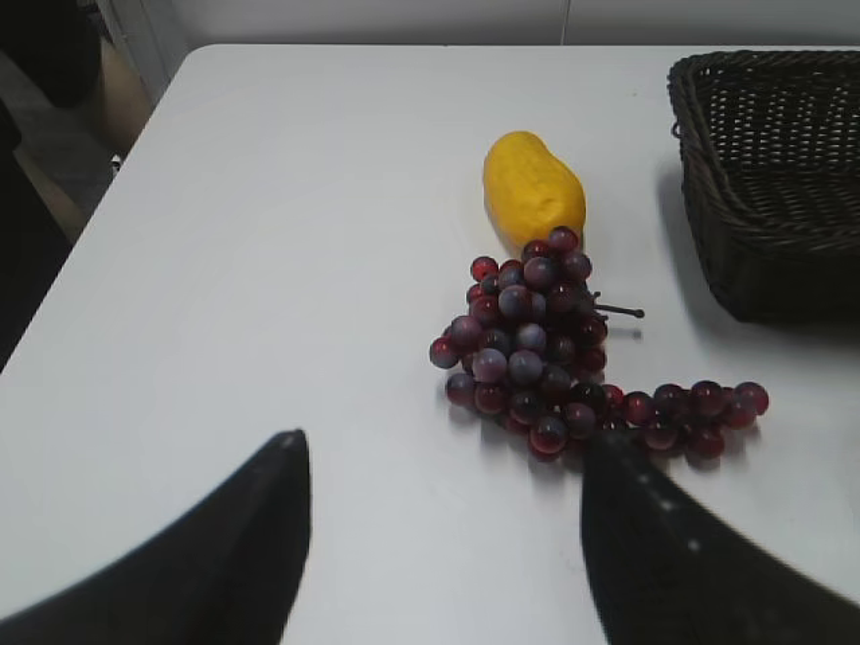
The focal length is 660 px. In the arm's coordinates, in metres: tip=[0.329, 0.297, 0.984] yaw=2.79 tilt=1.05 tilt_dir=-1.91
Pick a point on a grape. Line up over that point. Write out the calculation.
Grape: pixel (491, 363)
Spot straight below the gripper: below the picture
Error right in the picture: about 0.022 m
Error up in the picture: about 0.134 m
Picture right, in the arm's axes = (cos(yaw), sin(yaw)) = (cos(2.79), sin(2.79)) = (-0.939, 0.344)
Picture up, in the arm's axes = (-sin(yaw), cos(yaw)) = (-0.344, -0.939)
Move = error right * picture right + error up * picture up = 0.022 * (-0.939, 0.344) + 0.134 * (-0.344, -0.939) = (-0.067, -0.118) m
Goal = tip + move = (0.329, 0.297) + (-0.067, -0.118) = (0.262, 0.179) m
Length of the move = sqrt((-0.067)^2 + (-0.118)^2) = 0.136 m
Lined up before moving (within 0.02 m)? 0.136 >= 0.02, so no
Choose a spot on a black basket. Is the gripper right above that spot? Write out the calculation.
Black basket: pixel (769, 120)
Spot straight below the gripper: below the picture
Error right in the picture: about 0.227 m
Error up in the picture: about 0.344 m
Picture right, in the arm's axes = (cos(yaw), sin(yaw)) = (cos(2.79), sin(2.79)) = (-0.939, 0.344)
Picture up, in the arm's axes = (-sin(yaw), cos(yaw)) = (-0.344, -0.939)
Move = error right * picture right + error up * picture up = 0.227 * (-0.939, 0.344) + 0.344 * (-0.344, -0.939) = (-0.331, -0.245) m
Goal = tip + move = (0.329, 0.297) + (-0.331, -0.245) = (-0.002, 0.052) m
Length of the move = sqrt((-0.331)^2 + (-0.245)^2) = 0.412 m
Lined up (within 0.02 m)? 0.412 >= 0.02, so no
